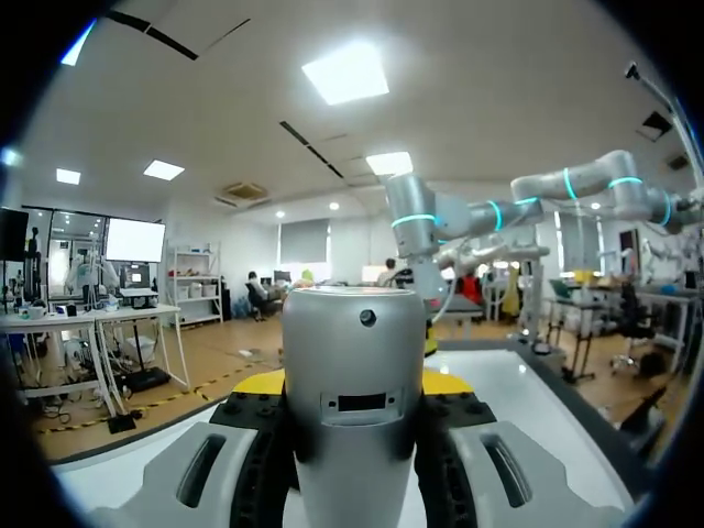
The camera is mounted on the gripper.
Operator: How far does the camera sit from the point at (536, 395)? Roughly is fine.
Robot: approx. 1 ft
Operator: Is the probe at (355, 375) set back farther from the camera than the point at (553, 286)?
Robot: no
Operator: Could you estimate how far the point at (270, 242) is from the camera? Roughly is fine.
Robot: approx. 19 ft
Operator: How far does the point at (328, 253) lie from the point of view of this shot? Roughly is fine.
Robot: approx. 17 ft
